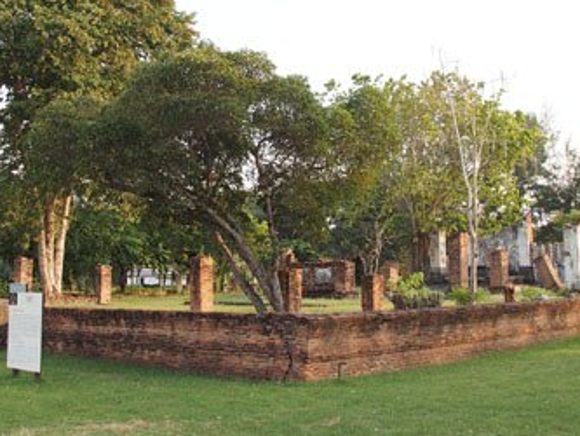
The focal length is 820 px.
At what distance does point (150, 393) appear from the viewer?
10.3 m

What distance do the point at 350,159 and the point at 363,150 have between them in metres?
0.25

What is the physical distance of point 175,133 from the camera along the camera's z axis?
12512 millimetres

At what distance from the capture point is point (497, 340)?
14.7m

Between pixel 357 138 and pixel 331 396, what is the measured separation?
511 centimetres

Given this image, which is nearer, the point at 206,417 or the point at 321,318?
the point at 206,417

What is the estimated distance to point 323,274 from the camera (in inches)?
1114

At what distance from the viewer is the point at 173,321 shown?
42.0 feet

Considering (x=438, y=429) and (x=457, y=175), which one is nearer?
(x=438, y=429)

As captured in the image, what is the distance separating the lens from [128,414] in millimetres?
8820

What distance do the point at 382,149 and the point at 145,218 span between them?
4.80 m

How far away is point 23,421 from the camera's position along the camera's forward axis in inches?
333

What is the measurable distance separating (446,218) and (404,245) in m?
6.86

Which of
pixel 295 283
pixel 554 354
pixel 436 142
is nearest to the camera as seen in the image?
pixel 554 354

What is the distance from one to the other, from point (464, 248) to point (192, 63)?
17.7 metres

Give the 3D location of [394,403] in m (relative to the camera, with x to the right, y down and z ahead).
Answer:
(1.18, 2.08, 9.33)

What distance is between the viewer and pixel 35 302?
11628 mm

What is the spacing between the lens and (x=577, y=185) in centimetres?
5549

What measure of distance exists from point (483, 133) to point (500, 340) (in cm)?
1251

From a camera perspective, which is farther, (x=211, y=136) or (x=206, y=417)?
(x=211, y=136)

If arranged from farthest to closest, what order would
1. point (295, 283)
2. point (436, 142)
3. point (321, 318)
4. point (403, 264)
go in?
point (403, 264) → point (436, 142) → point (295, 283) → point (321, 318)

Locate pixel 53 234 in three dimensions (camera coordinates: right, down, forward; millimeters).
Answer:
(-7273, 502, 25091)

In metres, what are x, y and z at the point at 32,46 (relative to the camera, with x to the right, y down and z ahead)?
(-6.63, -4.41, 20.74)
